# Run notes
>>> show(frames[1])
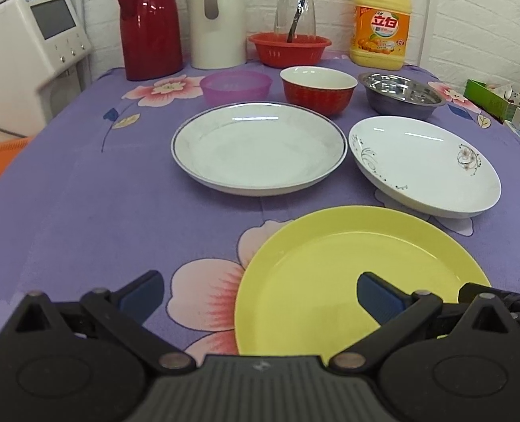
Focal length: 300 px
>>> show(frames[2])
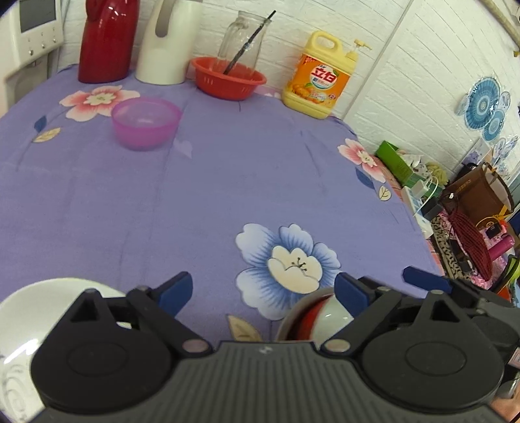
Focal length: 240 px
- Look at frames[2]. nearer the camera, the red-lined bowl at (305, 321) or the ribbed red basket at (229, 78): the red-lined bowl
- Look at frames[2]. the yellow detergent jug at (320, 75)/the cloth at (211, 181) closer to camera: the cloth
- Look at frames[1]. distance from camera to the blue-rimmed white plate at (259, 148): 0.313 meters
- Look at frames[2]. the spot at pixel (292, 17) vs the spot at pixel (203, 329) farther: the spot at pixel (292, 17)
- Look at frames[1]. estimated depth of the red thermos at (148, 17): 0.481 meters
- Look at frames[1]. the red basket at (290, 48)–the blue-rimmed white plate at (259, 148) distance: 0.339 meters
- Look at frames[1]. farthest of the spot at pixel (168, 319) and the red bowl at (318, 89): the red bowl at (318, 89)
